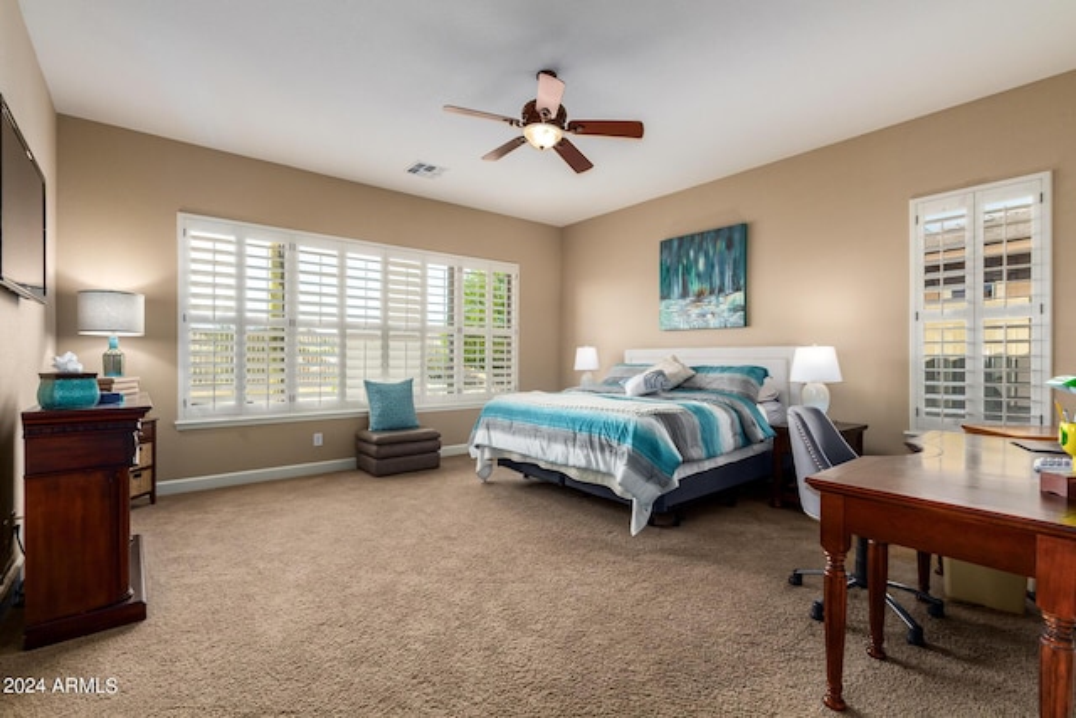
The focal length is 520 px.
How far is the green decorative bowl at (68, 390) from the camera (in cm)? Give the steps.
Endpoints: (36, 391), (100, 391)
True size ~ 26.6 cm
Size in pixels = 100 - 36 = 64 px
Depth = focal length * true size / size in pixels = 520 * 26.6 / 64 = 216.1 cm
